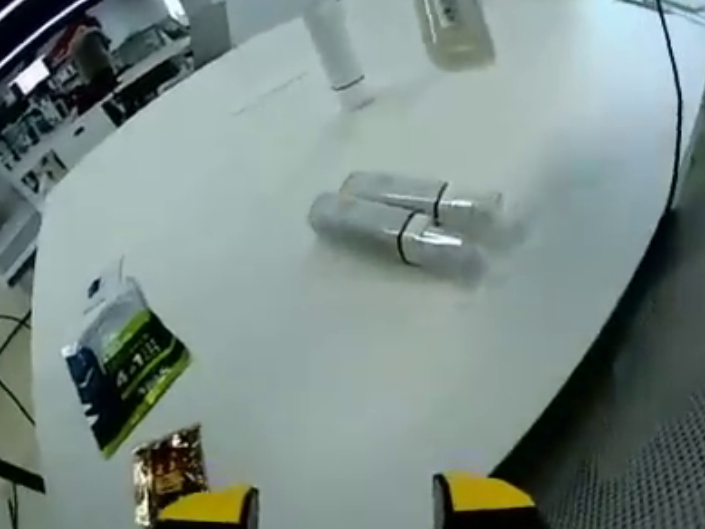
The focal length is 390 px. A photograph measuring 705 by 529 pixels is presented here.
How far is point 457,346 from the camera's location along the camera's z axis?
0.21m

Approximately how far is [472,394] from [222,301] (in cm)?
20.2

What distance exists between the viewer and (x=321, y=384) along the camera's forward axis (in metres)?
0.22

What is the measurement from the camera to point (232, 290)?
11.69 inches

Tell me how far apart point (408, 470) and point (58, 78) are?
4.86 metres

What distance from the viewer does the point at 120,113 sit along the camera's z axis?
2.08 meters

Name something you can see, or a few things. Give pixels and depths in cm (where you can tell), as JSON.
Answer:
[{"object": "tall white bottle", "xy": [338, 42], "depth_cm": 38.1}, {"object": "small dark-gold packet", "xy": [169, 471], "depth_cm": 20.7}, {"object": "black cable", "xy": [678, 89]}, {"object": "green sachet", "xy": [124, 350], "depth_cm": 29.0}, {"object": "white table", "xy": [287, 359], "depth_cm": 24.0}, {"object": "pale bottle", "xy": [455, 13], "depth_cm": 17.5}]

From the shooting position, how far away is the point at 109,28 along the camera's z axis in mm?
3569

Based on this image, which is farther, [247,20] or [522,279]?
[247,20]

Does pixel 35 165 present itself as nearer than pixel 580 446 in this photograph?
No

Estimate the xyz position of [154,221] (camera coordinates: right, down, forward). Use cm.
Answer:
(-24.0, -5.7, 42.1)

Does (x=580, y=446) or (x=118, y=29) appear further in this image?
(x=118, y=29)

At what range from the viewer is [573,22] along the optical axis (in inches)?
20.69

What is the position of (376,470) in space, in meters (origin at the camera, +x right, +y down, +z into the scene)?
(0.013, 0.106, 0.178)

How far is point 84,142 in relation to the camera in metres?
1.80

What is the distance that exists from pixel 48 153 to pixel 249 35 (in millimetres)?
1677

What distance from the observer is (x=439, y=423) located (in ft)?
0.61

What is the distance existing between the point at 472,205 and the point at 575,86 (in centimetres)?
28.3
